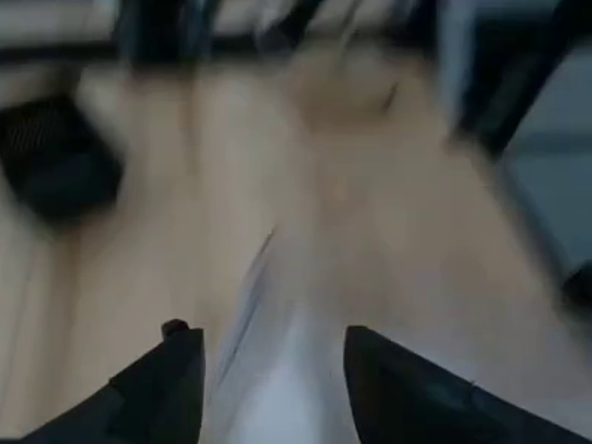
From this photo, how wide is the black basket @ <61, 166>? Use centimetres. 9.1
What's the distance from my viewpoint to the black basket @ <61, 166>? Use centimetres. 43.6
